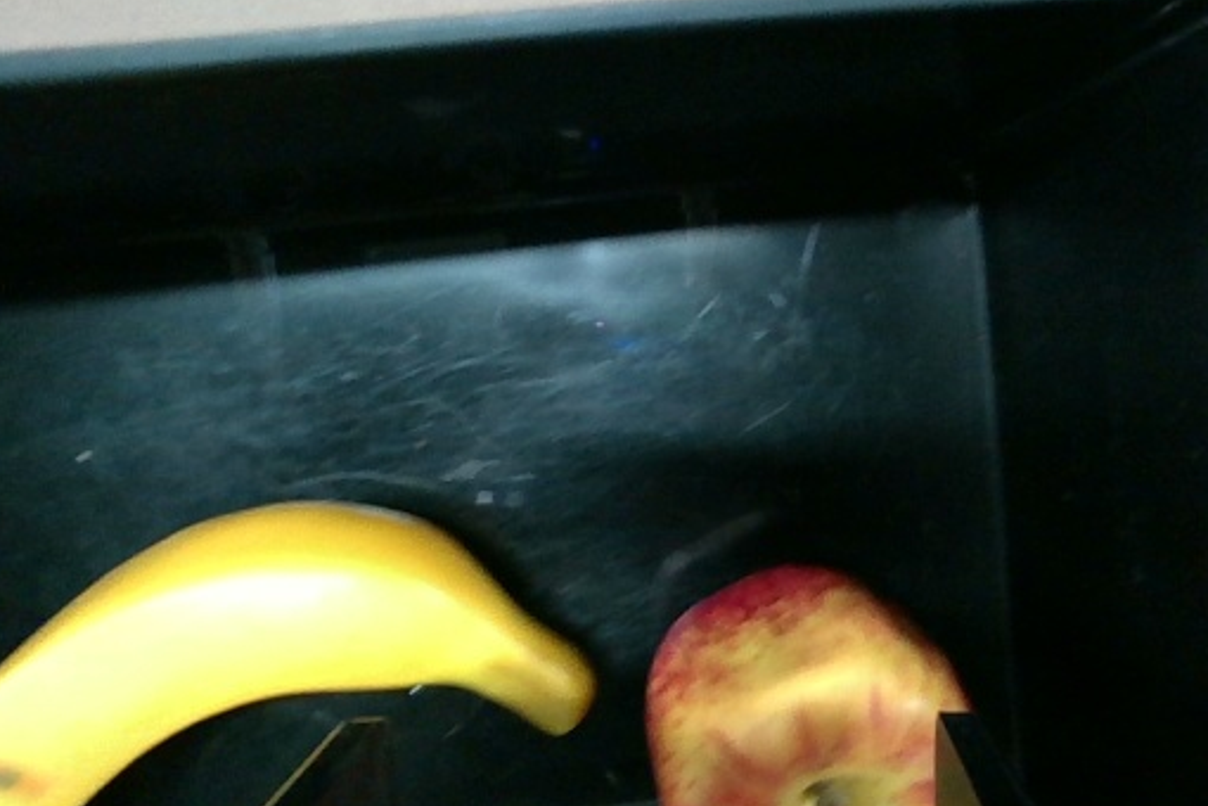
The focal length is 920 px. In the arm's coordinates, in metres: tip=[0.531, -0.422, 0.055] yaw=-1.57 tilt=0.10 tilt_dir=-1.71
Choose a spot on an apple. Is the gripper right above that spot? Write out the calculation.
Apple: pixel (804, 757)
Where the gripper would land: (667, 700)
Gap right in the picture ≈ 0.024 m
Gap up in the picture ≈ -0.005 m
Picture right, in the arm's axes = (cos(yaw), sin(yaw)) = (cos(-1.57), sin(-1.57)) = (0.001, -1.000)
Picture up, in the arm's axes = (-sin(yaw), cos(yaw)) = (1.000, 0.001)
Move = gap right × picture right + gap up × picture up = 0.024 × (0.001, -1.000) + (-0.005) × (1.000, 0.001) = (-0.005, -0.024) m
New position = tip + move = (0.531, -0.422) + (-0.005, -0.024) = (0.526, -0.446) m
Distance to move = √((-0.005)² + (-0.024)²) = 0.025 m
Lined up (within 0.02 m)? 0.025 ≥ 0.02, so no
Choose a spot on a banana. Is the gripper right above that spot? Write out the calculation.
Banana: pixel (221, 627)
Where the gripper would land: (667, 700)
Gap right in the picture ≈ -0.088 m
Gap up in the picture ≈ 0.015 m
Picture right, in the arm's axes = (cos(yaw), sin(yaw)) = (cos(-1.57), sin(-1.57)) = (0.001, -1.000)
Picture up, in the arm's axes = (-sin(yaw), cos(yaw)) = (1.000, 0.001)
Move = gap right × picture right + gap up × picture up = -0.088 × (0.001, -1.000) + 0.015 × (1.000, 0.001) = (0.015, 0.088) m
New position = tip + move = (0.531, -0.422) + (0.015, 0.088) = (0.546, -0.334) m
Distance to move = √(0.015² + 0.088²) = 0.089 m
Lined up (within 0.02 m)? 0.089 ≥ 0.02, so no
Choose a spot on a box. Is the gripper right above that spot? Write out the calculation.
Box: pixel (671, 15)
Where the gripper would land: (667, 700)
Gap right in the picture ≈ 0.002 m
Gap up in the picture ≈ 0.113 m
Picture right, in the arm's axes = (cos(yaw), sin(yaw)) = (cos(-1.57), sin(-1.57)) = (0.001, -1.000)
Picture up, in the arm's axes = (-sin(yaw), cos(yaw)) = (1.000, 0.001)
Move = gap right × picture right + gap up × picture up = 0.002 × (0.001, -1.000) + 0.113 × (1.000, 0.001) = (0.113, -0.002) m
New position = tip + move = (0.531, -0.422) + (0.113, -0.002) = (0.644, -0.424) m
Distance to move = √(0.113² + (-0.002)²) = 0.113 m
Lined up (within 0.02 m)? 0.113 ≥ 0.02, so no
